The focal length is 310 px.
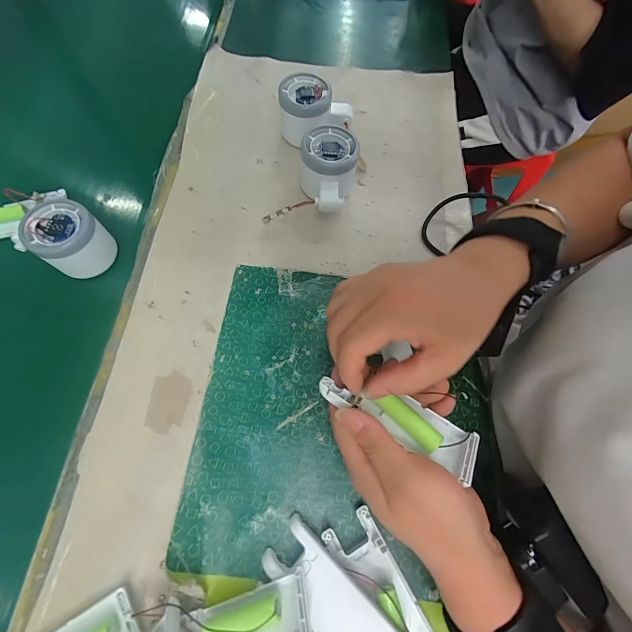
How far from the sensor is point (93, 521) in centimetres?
22.9

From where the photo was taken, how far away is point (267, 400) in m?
0.264

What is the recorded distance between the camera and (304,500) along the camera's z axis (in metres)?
0.239

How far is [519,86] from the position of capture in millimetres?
667

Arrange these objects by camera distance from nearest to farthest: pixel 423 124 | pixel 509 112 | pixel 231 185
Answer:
1. pixel 231 185
2. pixel 423 124
3. pixel 509 112

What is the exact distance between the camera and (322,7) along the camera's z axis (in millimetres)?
522

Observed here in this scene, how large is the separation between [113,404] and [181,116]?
1.156ft

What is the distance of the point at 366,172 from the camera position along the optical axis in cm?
36.6

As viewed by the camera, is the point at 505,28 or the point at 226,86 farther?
the point at 505,28

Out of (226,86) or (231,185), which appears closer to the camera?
(231,185)

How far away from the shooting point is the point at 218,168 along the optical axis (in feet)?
1.177

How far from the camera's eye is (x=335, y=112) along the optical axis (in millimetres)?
355

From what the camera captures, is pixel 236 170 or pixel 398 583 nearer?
pixel 398 583

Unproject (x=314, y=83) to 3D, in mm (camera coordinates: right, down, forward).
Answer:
(-2, -263, 349)

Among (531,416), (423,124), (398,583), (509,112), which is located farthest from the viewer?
(509,112)

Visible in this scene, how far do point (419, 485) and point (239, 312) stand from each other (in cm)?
20.3

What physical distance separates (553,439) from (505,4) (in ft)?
3.056

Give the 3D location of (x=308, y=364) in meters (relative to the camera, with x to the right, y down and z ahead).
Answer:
(-0.007, 0.044, 0.277)

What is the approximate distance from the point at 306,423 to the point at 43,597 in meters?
0.212

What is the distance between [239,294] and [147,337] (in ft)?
0.300

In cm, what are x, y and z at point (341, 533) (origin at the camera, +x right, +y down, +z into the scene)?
(1.9, 16.4, 23.2)

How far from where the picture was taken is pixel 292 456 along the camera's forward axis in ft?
0.819

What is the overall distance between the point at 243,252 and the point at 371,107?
273 millimetres
